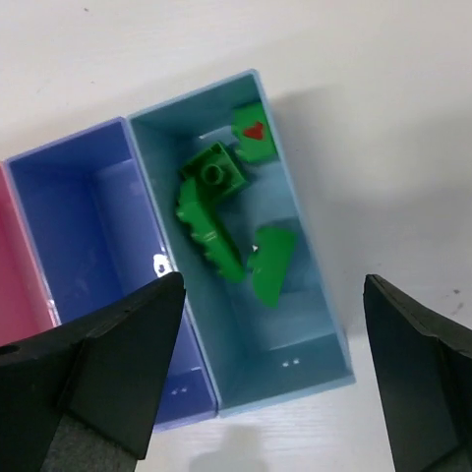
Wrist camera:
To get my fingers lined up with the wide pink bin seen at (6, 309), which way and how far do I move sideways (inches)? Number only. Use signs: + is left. 7.5
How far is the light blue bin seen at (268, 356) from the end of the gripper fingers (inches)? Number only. 5.1
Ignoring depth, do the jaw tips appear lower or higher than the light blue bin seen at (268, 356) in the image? higher
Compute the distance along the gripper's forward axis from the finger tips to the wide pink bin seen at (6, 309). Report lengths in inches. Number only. 1.9
